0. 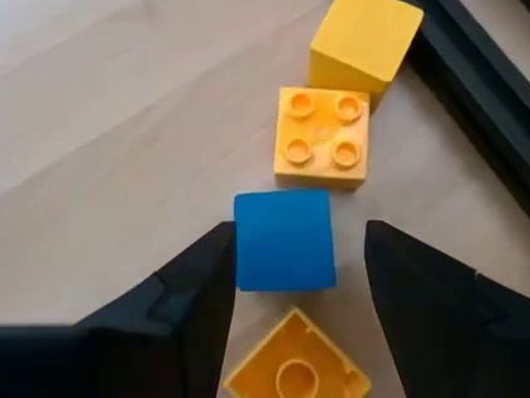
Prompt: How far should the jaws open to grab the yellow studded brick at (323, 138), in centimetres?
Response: 3.2cm, roughly.

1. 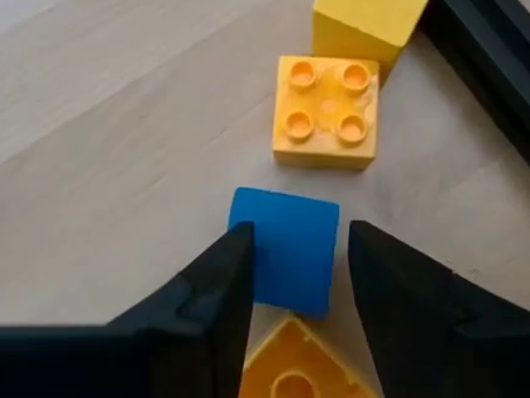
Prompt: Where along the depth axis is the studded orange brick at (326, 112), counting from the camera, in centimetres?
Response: Depth: 12.9cm.

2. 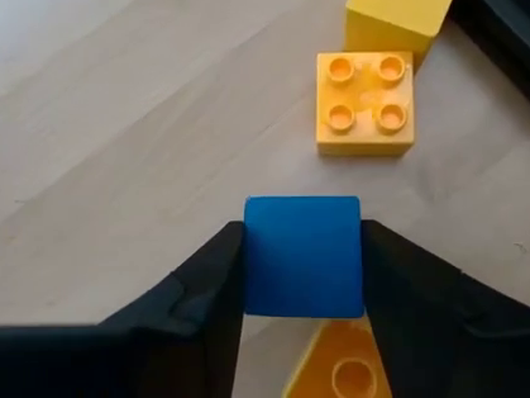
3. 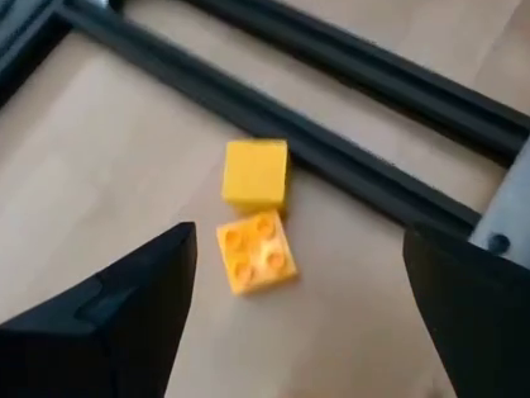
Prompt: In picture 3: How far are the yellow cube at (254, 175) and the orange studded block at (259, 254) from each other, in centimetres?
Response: roughly 3.8cm

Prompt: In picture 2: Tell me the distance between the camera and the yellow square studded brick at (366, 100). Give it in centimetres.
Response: Somewhere near 13.7cm.

